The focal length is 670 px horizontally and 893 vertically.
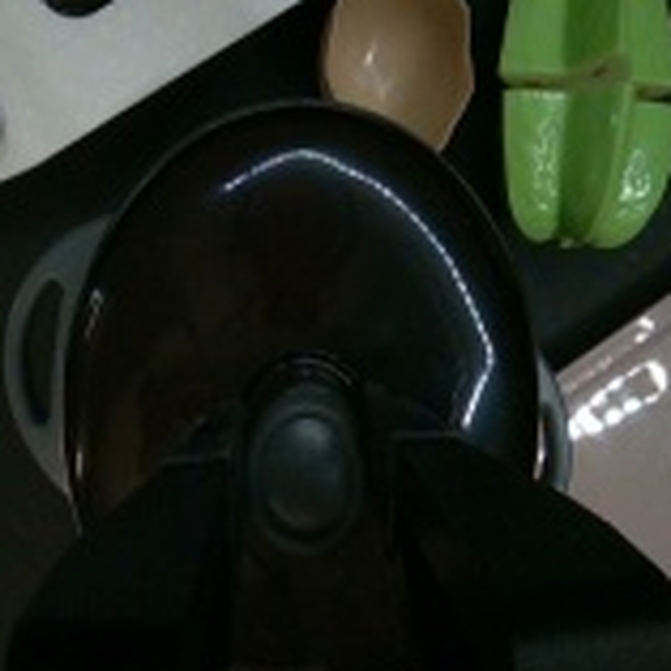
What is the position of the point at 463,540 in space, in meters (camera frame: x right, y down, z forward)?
(0.016, 0.020, 0.088)

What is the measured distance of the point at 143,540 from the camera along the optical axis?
0.087 m

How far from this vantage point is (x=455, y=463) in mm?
107

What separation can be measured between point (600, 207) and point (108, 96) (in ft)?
0.445

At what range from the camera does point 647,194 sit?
0.198 meters

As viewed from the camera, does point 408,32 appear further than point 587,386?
No

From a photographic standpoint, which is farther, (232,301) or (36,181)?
(36,181)

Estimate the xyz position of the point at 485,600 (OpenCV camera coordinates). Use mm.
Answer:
(18, 24, 81)

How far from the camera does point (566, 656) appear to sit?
0.074 meters

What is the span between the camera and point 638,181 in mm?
196

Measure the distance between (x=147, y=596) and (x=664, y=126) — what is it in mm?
180

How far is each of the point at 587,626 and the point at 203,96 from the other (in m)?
0.177

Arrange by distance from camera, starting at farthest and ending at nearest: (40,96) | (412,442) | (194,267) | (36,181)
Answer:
(36,181) > (40,96) > (194,267) > (412,442)

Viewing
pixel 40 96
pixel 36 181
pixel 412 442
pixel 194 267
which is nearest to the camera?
pixel 412 442

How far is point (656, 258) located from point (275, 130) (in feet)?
0.515

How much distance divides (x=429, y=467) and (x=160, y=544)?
0.141 ft

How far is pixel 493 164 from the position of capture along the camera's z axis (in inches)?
8.88

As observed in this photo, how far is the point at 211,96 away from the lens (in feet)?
0.706

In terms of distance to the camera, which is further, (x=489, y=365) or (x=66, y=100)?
(x=66, y=100)

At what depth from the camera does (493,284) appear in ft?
0.466

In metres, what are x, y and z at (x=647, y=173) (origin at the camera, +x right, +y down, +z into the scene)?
(0.087, -0.034, 0.197)

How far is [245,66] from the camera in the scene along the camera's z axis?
0.706 feet

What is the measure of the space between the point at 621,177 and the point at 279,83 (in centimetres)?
10.4
